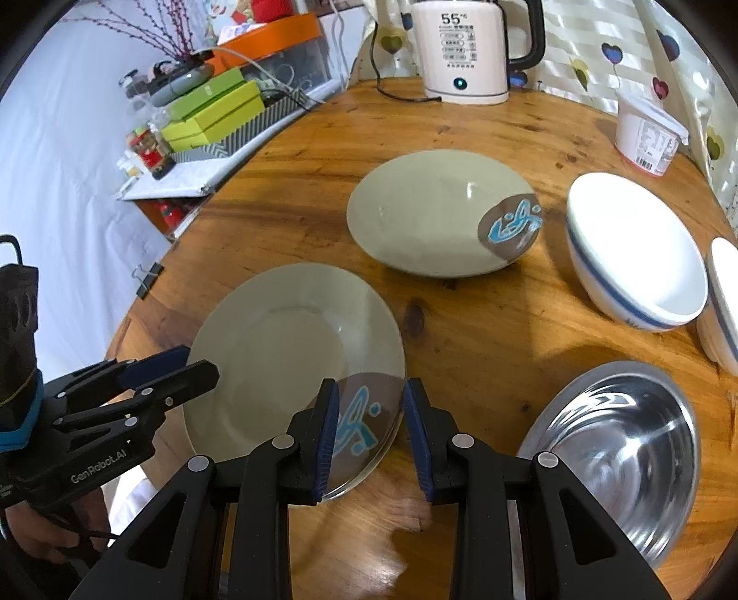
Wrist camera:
Say which is more distant from the camera: the spot at (524,182) or the spot at (361,392). Tell me briefly. Answer: The spot at (524,182) is further.
Say which is more distant from the camera: the spot at (201,528) or the spot at (406,334). Tell me briefly. Answer: The spot at (406,334) is further.
What distance separates the spot at (238,408) from the camera in inches? Tell me briefly. Answer: Its depth is about 6 inches.
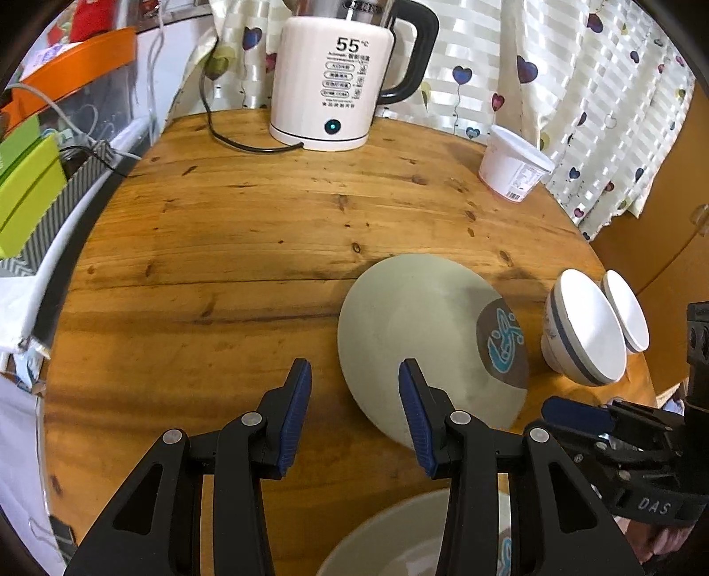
Say which is more distant from the camera: the spot at (308,426) or the spot at (175,224). Tell me briefly. Answer: The spot at (175,224) is further.
Say which is more distant from the camera: the spot at (440,442) or the spot at (495,135). Tell me briefly. Answer: The spot at (495,135) is further.
What distance separates the spot at (274,118) from the camera in inches? Tell me briefly. Answer: Its depth is about 11 inches.
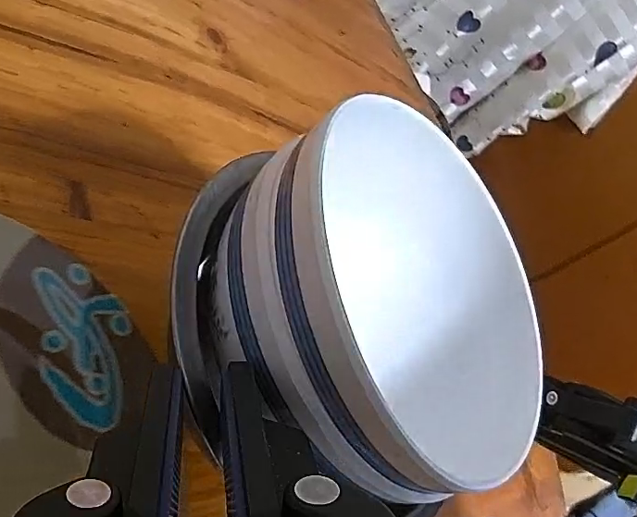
Say which is more distant from the camera: the spot at (408,492) or the spot at (611,283). Tell me briefly. Answer: The spot at (611,283) is further.
Say which is more distant from the camera: the spot at (212,74) or the spot at (139,473). Tell me briefly. Answer: The spot at (212,74) is further.
What distance separates the spot at (367,63) from the camera in inches? Tell me briefly. Answer: Its depth is about 21 inches.
